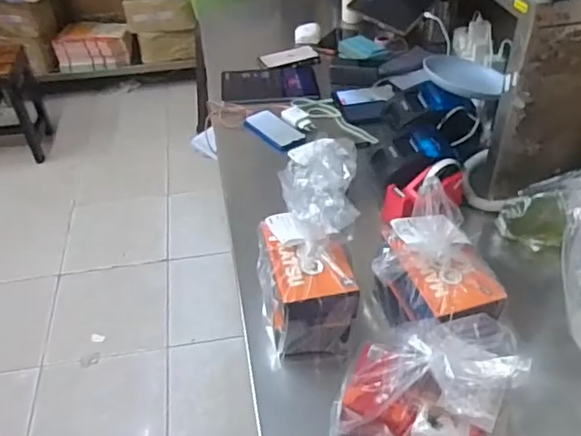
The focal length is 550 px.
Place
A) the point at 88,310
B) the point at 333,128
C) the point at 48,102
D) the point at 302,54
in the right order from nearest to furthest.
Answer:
the point at 333,128, the point at 302,54, the point at 88,310, the point at 48,102

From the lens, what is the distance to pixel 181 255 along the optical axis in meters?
2.03

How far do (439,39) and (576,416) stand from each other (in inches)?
42.02

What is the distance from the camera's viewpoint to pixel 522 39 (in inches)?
33.67

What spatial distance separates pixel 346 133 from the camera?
1.26 metres

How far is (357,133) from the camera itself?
1.26m

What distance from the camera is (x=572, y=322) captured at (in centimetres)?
77.7

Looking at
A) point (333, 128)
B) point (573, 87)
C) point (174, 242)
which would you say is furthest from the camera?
point (174, 242)

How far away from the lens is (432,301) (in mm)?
752

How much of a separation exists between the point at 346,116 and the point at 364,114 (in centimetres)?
4.4

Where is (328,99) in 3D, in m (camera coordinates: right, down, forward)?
(0.096, -0.295, 1.379)

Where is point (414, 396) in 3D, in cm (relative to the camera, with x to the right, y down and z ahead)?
(15.0, 21.7, 67.2)

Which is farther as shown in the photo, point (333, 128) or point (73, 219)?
point (73, 219)

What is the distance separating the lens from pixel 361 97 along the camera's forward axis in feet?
4.50

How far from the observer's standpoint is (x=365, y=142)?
122.5cm

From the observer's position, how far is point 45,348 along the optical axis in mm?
1738

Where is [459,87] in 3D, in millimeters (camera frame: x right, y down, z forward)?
(371, -286, 1213)

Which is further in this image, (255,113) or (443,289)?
(255,113)

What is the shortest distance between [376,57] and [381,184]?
53.3cm

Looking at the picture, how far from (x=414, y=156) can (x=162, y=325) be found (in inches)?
43.10

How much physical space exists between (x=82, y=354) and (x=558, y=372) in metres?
1.34

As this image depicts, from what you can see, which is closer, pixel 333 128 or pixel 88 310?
pixel 333 128

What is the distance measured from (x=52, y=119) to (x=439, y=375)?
8.325ft
